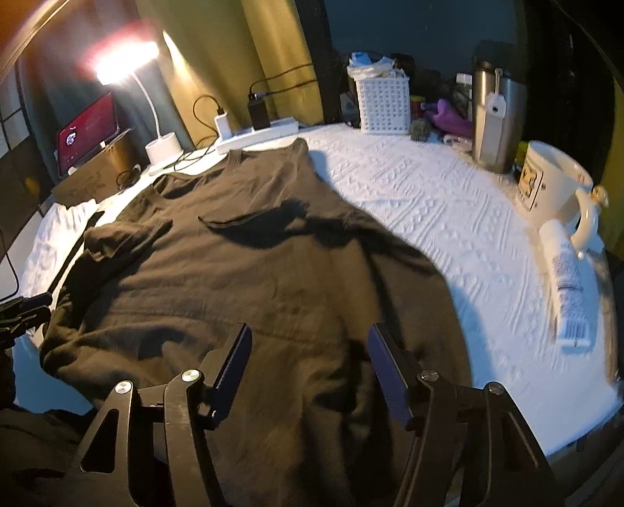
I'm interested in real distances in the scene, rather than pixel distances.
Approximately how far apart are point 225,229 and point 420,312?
0.211 meters

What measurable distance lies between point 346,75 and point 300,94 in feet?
0.352

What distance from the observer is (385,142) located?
14.23 inches

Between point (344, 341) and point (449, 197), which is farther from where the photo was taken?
point (449, 197)

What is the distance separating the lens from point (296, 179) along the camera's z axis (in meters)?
0.286

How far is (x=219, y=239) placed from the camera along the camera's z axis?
0.817 ft

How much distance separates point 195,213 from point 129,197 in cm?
30.6

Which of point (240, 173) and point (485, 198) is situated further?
point (240, 173)

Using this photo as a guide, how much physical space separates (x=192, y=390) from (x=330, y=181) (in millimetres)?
282

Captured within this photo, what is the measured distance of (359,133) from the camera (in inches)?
16.10

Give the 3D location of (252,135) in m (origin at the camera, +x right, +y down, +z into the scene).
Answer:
(-0.124, -0.278, 0.449)

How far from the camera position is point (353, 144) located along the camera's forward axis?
1.216ft

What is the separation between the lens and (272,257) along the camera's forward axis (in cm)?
21.5

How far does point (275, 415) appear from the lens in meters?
0.117

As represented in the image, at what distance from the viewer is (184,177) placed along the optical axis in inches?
14.59

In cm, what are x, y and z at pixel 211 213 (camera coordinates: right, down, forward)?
(-12.6, -6.8, 28.4)

